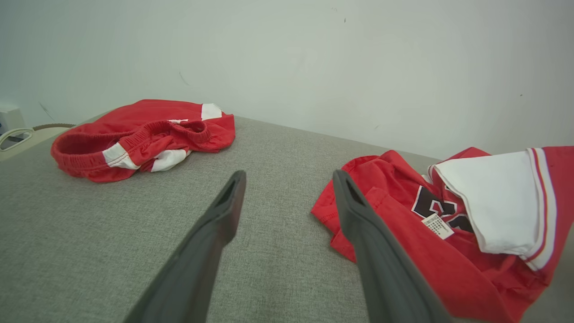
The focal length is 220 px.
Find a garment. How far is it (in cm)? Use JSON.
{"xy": [144, 137], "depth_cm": 24.1}
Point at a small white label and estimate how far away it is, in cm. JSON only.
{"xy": [433, 221], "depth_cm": 21.9}
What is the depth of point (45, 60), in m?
0.561
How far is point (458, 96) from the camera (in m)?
0.584
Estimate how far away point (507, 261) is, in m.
0.192
